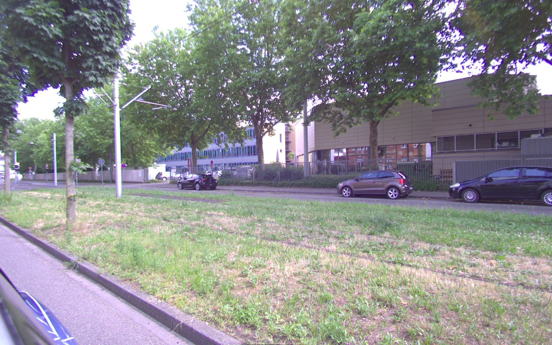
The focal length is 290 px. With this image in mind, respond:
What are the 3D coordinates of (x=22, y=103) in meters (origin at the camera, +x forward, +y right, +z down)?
(14.35, -12.48, -3.28)

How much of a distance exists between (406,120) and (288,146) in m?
40.7

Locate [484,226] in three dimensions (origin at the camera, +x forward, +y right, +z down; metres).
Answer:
(6.58, 4.89, 1.22)

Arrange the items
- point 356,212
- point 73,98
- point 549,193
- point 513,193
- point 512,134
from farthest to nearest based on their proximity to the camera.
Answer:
point 512,134 → point 513,193 → point 549,193 → point 356,212 → point 73,98

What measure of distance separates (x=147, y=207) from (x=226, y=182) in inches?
665

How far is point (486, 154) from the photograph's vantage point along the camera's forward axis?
58.2 feet

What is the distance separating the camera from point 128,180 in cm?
4324

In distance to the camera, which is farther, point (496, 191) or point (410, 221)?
point (496, 191)

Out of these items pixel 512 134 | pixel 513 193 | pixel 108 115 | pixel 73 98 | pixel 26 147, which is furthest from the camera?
pixel 26 147

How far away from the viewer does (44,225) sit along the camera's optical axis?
811 cm

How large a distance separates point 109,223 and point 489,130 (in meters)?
20.7

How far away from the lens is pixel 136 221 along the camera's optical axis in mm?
8343

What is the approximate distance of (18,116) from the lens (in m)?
13.4

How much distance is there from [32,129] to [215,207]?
91.3 metres

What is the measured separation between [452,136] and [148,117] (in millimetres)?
29320

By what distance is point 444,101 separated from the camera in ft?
75.5

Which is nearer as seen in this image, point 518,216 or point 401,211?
point 518,216

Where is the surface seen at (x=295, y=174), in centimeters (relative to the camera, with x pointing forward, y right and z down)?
(2405, 199, 20)

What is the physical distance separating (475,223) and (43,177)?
95404mm

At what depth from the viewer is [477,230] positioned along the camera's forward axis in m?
5.99

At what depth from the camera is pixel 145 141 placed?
41.6 meters

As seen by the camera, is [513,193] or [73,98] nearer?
[73,98]

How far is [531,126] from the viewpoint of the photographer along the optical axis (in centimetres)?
1639
